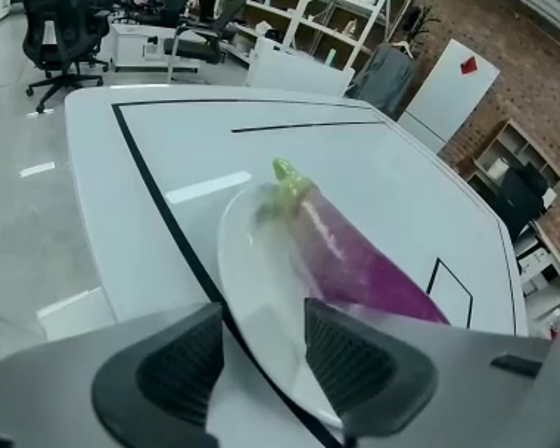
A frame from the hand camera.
Is it the case that the point at (263, 64) lies farther from the camera than the point at (302, 366)? Format: JSON -> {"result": true}
Looking at this photo, would you say the white plate near (260, 263) is nearer to the camera than the point at (130, 305)? Format: JSON -> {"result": false}
Depth ordering question: the point at (151, 274) in front of the point at (450, 211) relative to the camera? Format: JSON -> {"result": true}
depth of the point at (193, 64)
Use inches. Format: JSON -> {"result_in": 85}
Give the depth of the point at (158, 16) relative to the camera. Use inches. Format: JSON -> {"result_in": 82}
What distance is there between the point at (130, 305) and the point at (193, 64) in inches? Format: JSON -> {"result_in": 118}
